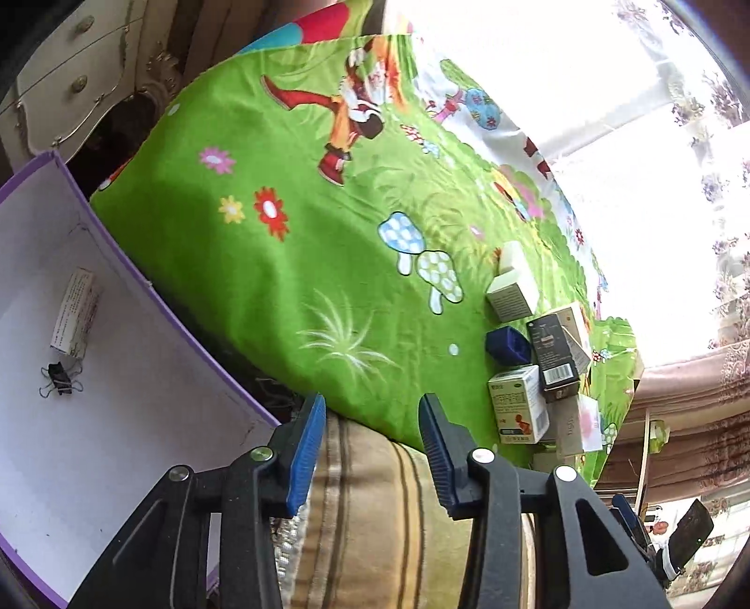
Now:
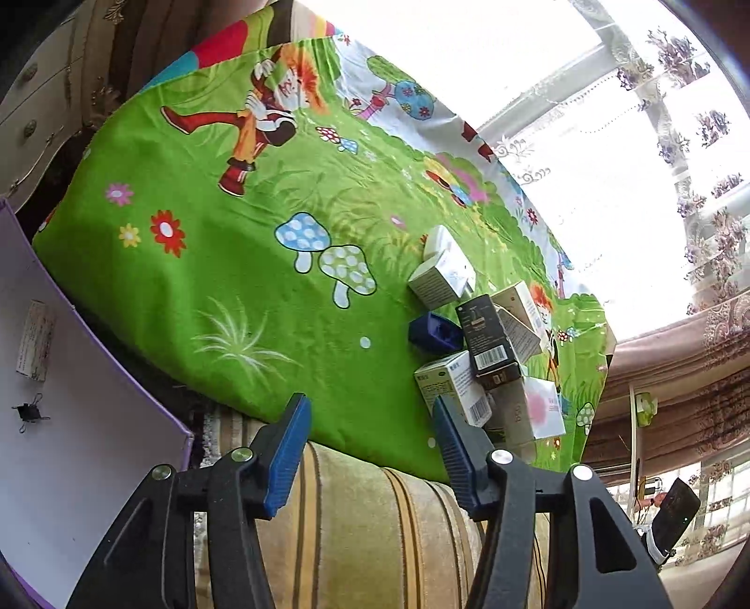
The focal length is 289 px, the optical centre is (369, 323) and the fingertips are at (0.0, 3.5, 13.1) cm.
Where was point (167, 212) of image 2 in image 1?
[271, 190]
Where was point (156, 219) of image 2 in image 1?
[260, 196]
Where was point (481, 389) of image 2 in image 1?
[544, 402]
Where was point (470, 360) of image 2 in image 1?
[540, 374]
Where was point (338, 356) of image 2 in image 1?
[432, 361]
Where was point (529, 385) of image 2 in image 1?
[581, 402]
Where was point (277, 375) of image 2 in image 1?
[380, 377]
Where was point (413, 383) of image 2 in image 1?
[487, 392]
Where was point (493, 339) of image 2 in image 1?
[561, 357]
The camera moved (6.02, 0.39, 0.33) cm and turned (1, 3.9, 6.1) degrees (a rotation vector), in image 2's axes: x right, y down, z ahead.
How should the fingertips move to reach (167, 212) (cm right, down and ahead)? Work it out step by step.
In image 1: (271, 190)
Lens distortion: too large to triangulate
Estimated depth: about 15.6 cm
Right of the camera: about -14.3 cm
Down from the camera: about -7.9 cm
From the fingertips = (right, down, depth) - fingertips = (-14.3, -7.9, 15.6) - (0.0, 3.5, 13.1) = (-14.3, -11.4, 2.5) cm
Between the fingers? no
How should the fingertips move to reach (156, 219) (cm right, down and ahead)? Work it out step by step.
In image 1: (260, 196)
Lens distortion: too large to triangulate
Estimated depth: about 14.7 cm
Right of the camera: about -14.5 cm
Down from the camera: about -7.1 cm
From the fingertips = (right, down, depth) - fingertips = (-14.5, -7.1, 14.7) - (0.0, 3.5, 13.1) = (-14.5, -10.6, 1.6) cm
Between the fingers? no
